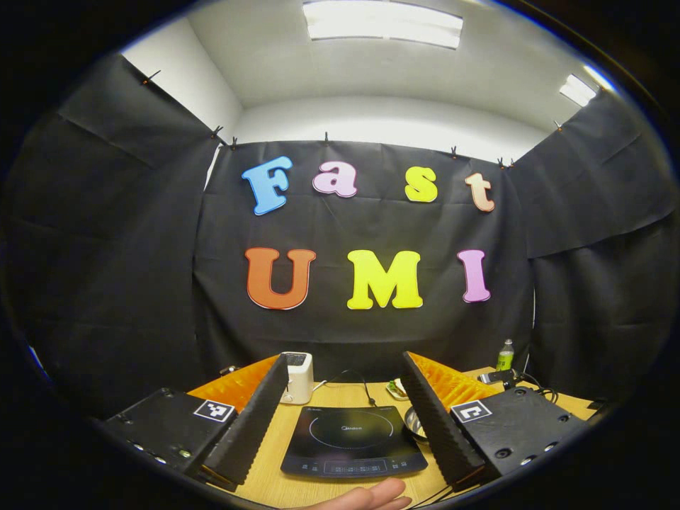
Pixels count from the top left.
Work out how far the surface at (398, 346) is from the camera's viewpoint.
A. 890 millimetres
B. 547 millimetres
A
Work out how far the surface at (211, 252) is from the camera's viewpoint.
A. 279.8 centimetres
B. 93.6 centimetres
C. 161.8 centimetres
B
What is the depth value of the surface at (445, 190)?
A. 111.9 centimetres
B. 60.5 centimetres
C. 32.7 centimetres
A
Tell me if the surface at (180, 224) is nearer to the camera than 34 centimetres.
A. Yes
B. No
B
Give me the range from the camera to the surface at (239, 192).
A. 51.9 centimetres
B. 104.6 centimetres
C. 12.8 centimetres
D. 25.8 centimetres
B
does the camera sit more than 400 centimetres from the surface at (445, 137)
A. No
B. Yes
A
